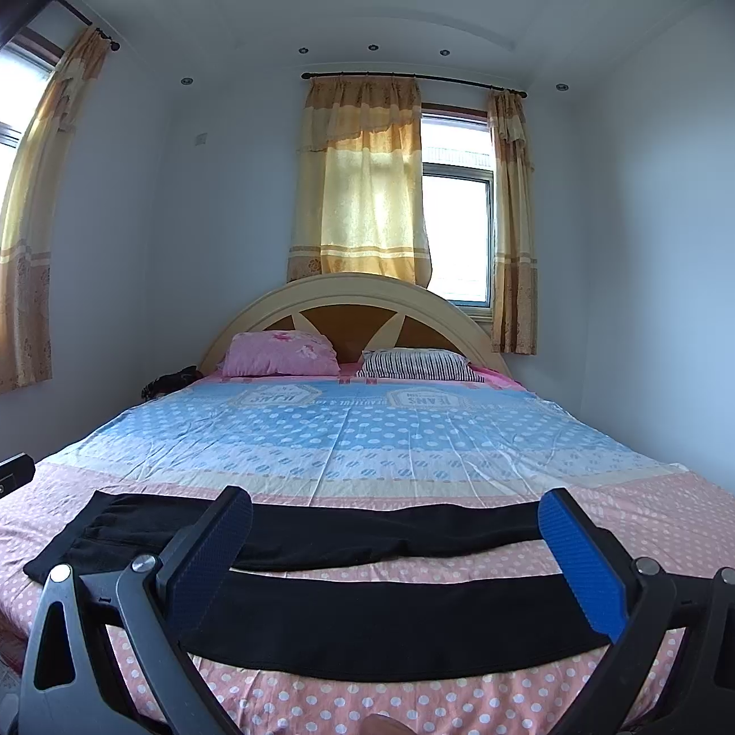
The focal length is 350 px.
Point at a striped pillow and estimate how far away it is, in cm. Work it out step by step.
Position in the image: (404, 363)
Edges: (362, 362), (468, 365)
Size in the image = √((468 - 362)² + (365 - 362)²) = 106 px
Actual size ≈ 55.6 cm
Depth = focal length · actual size / size in the image = 350 · 55.6 / 106 = 183.6 cm
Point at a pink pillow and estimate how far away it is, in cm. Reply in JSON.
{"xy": [275, 350], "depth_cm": 159.8}
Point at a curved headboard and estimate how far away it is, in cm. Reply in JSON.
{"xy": [360, 312], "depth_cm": 198.2}
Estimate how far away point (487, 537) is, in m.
0.45
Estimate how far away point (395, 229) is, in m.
1.95
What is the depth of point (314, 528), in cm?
47.5
